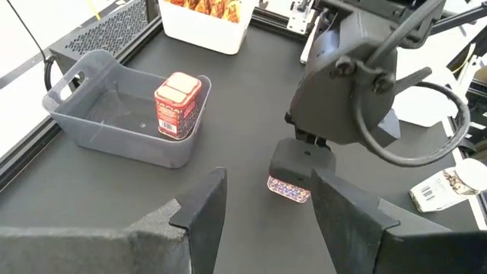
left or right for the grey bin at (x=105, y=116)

My answer: left.

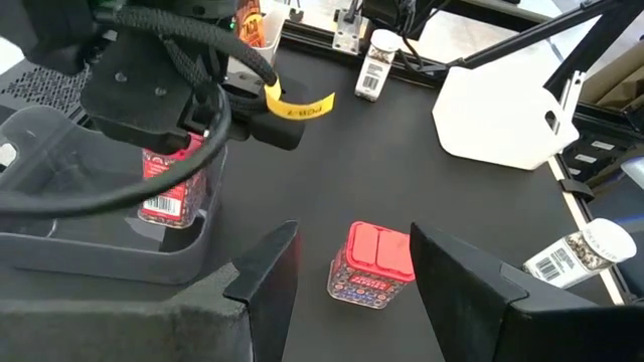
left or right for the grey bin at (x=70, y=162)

My answer: left.

